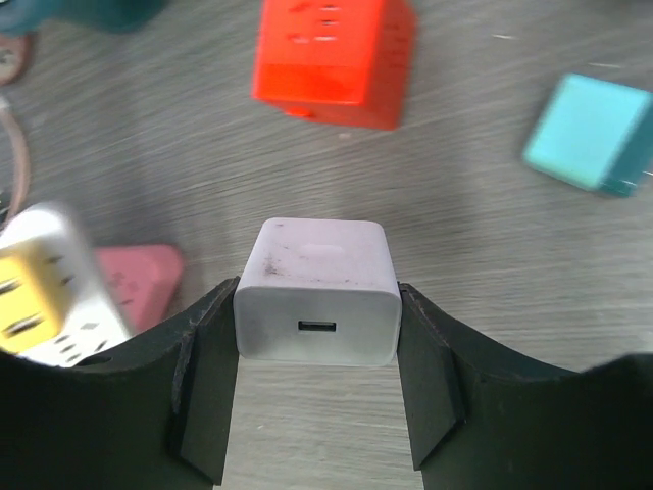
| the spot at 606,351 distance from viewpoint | 0.19 m |
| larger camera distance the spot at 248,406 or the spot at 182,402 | The spot at 248,406 |
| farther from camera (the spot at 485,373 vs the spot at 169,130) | The spot at 169,130 |
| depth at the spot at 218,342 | 0.11 m |
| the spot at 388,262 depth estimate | 0.14 m |
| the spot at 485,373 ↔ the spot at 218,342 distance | 0.07 m |
